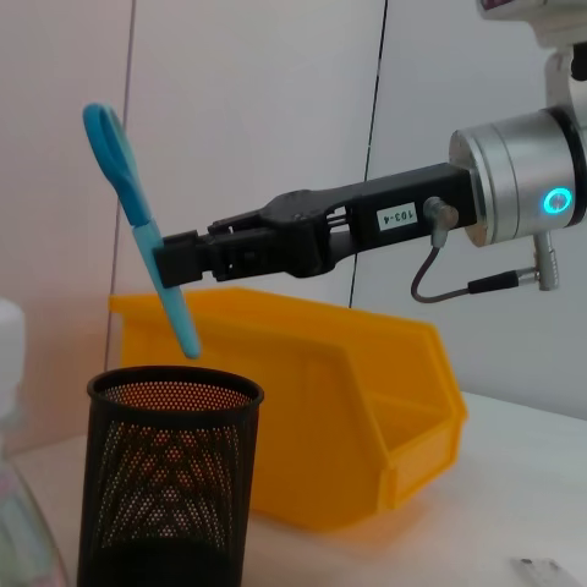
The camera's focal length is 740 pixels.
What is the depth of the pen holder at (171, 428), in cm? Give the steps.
Actual size ≈ 7.5 cm
Opposite edges: (85, 474), (251, 483)
Apparent size = √((251 - 85)² + (483 - 474)²) = 166 px
Distance = focal length · actual size / apparent size = 740 · 7.5 / 166 = 33.4 cm
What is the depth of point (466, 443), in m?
0.681
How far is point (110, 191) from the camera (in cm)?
56.3
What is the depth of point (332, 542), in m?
0.451
